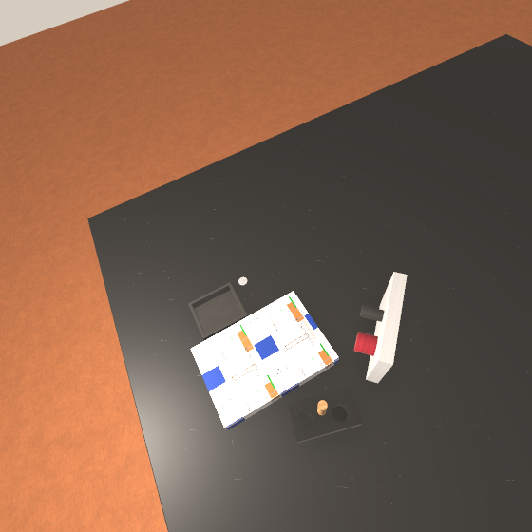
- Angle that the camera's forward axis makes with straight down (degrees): 32
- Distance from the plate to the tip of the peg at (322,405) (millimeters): 61
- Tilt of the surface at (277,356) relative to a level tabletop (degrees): 0
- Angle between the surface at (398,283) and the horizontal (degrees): 0
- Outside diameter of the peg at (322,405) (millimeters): 13
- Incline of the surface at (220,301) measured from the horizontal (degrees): 1
